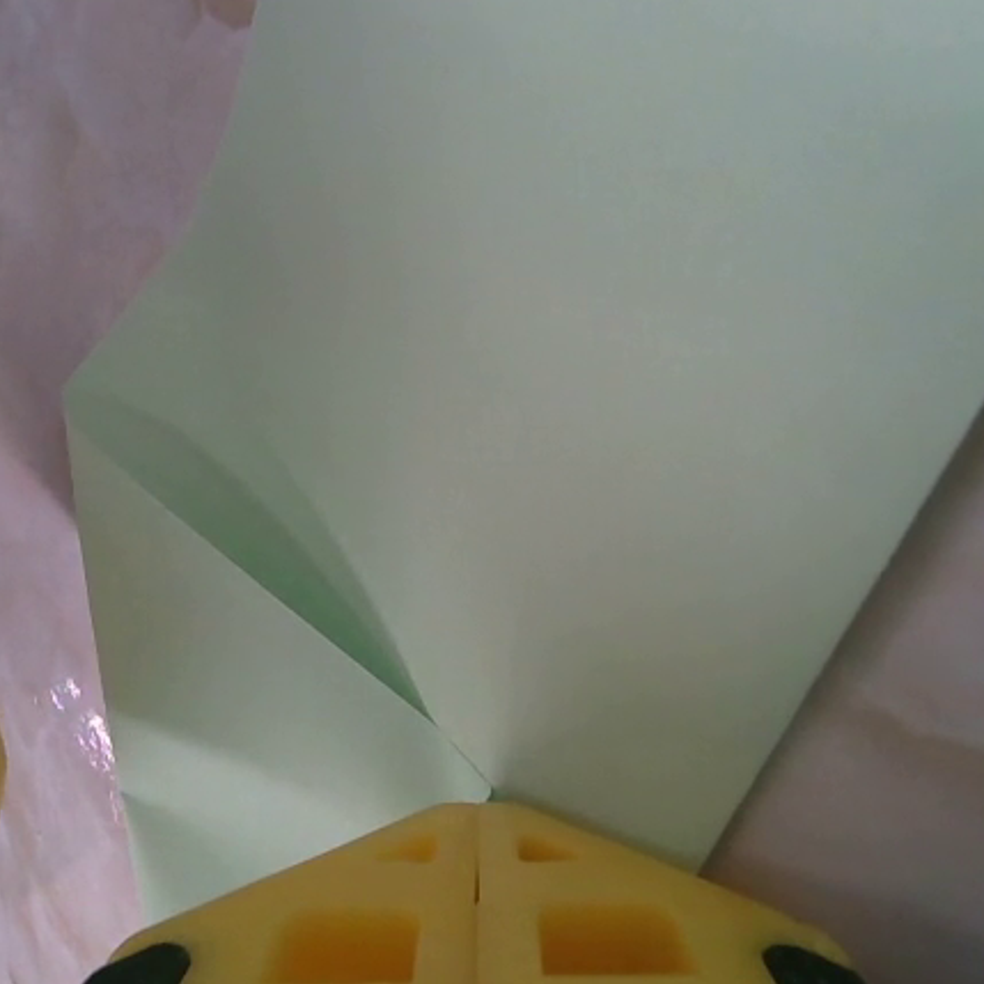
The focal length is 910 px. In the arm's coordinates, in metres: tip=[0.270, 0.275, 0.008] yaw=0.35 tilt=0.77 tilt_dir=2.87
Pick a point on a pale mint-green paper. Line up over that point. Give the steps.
Pale mint-green paper: at (586, 313)
Where the gripper would land: (503, 838)
Error right in the picture ~ 0.011 m
Error up in the picture ~ 0.053 m
Picture right, in the arm's axes = (cos(yaw), sin(yaw)) = (cos(0.35), sin(0.35)) = (0.939, 0.343)
Picture up, in the arm's axes = (-sin(yaw), cos(yaw)) = (-0.343, 0.939)
Move = error right * picture right + error up * picture up = 0.011 * (0.939, 0.343) + 0.053 * (-0.343, 0.939) = (-0.008, 0.054) m
Goal = tip + move = (0.270, 0.275) + (-0.008, 0.054) = (0.262, 0.329) m
Length of the move = sqrt((-0.008)**2 + 0.054**2) = 0.055 m
Lined up before moving (within 0.02 m)? 0.055 >= 0.02, so no
